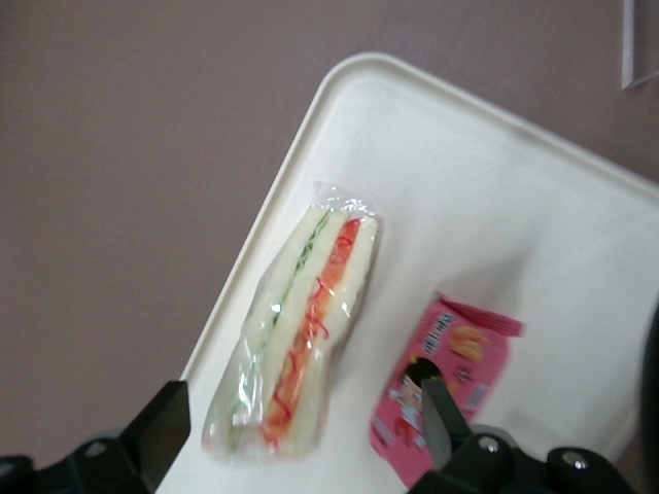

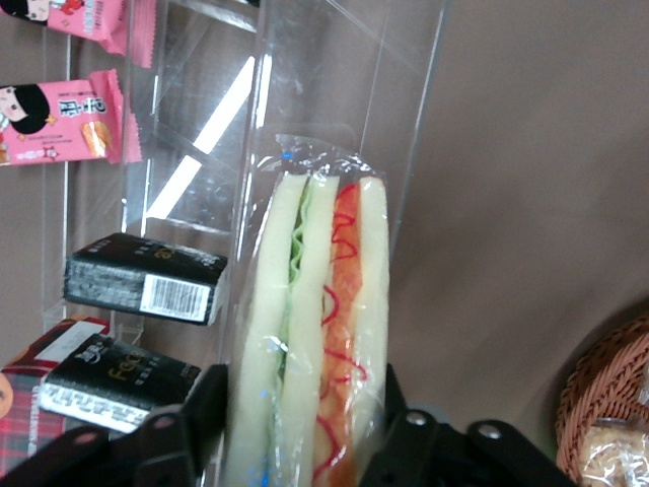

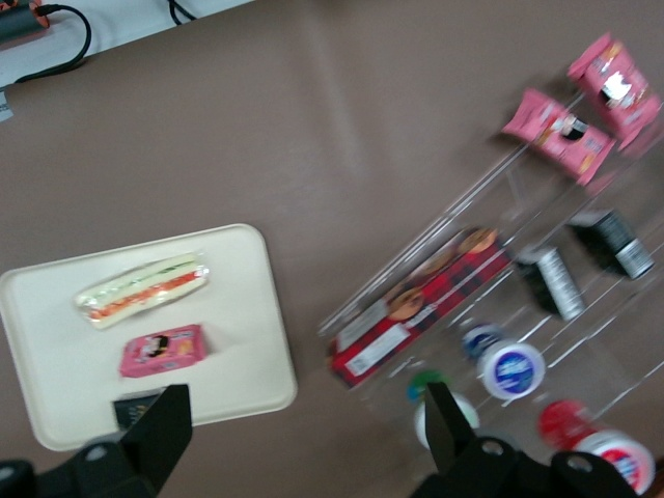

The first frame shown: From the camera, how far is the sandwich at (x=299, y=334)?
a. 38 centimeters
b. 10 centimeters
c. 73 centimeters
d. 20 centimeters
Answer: d
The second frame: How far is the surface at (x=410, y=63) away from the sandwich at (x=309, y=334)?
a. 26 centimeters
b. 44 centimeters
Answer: a
